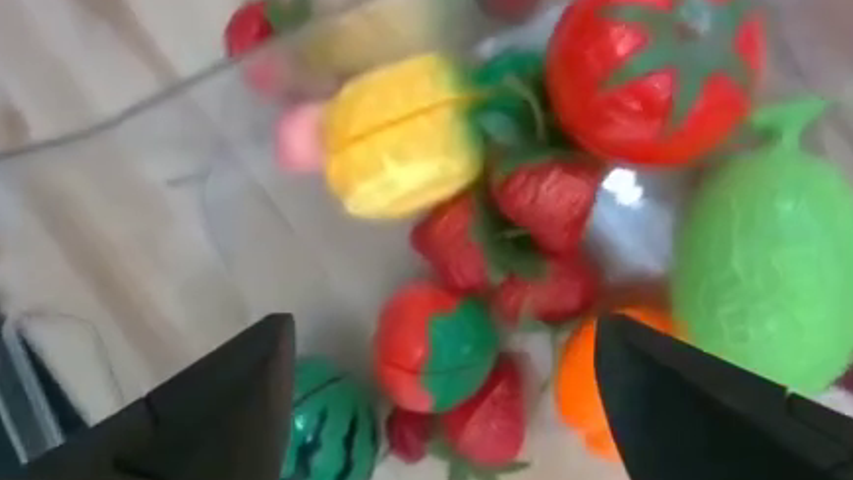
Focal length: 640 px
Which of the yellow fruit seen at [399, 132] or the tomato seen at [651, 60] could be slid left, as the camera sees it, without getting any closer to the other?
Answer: the yellow fruit
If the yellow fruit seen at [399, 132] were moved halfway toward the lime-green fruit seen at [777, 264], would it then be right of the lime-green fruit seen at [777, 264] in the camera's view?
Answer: no
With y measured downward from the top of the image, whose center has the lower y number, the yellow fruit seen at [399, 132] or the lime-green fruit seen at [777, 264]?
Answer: the yellow fruit
